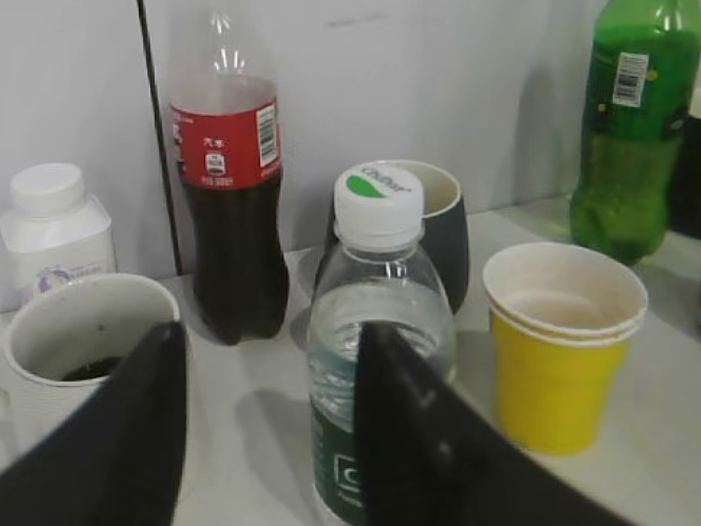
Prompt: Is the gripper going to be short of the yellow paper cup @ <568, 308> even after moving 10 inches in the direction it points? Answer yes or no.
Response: no

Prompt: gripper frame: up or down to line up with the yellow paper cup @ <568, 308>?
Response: down

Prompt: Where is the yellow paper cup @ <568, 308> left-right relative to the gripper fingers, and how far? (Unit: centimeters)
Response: 16 to the right

